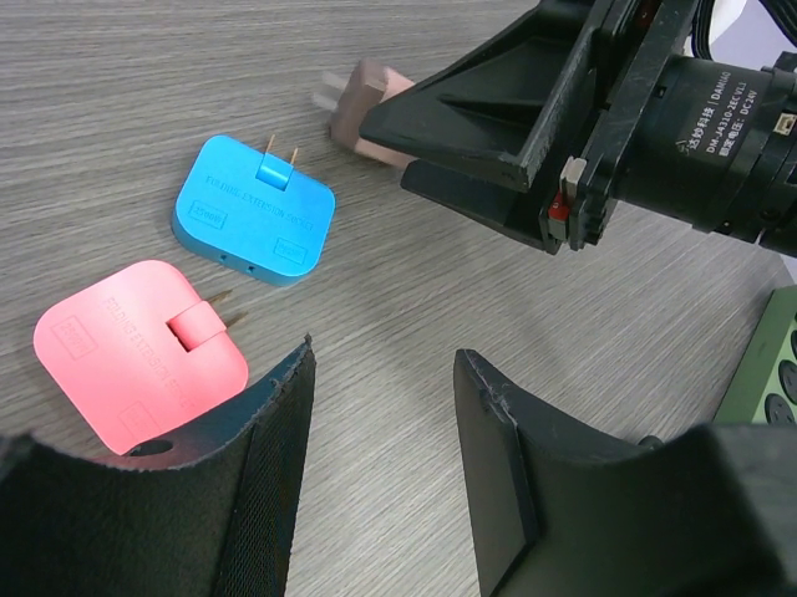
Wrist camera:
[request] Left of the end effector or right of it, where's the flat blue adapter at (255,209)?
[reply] left
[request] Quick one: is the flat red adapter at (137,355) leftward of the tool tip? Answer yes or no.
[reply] yes
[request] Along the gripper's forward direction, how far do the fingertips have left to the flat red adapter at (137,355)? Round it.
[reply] roughly 0.02 meters
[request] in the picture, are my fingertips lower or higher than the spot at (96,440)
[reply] higher
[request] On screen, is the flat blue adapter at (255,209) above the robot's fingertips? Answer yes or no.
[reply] yes
